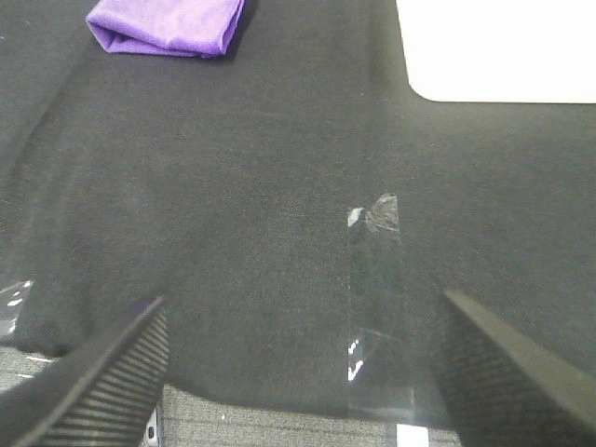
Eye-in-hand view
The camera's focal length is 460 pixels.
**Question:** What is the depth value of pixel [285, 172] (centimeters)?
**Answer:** about 42.1 centimeters

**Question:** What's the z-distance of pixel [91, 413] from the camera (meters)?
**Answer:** about 0.079 meters

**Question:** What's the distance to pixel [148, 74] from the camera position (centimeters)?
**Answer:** about 49.9 centimeters

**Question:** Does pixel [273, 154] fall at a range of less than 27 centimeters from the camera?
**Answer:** no

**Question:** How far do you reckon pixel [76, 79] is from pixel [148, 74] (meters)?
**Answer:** about 0.074 meters

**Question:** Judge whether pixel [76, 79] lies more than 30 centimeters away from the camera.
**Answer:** yes

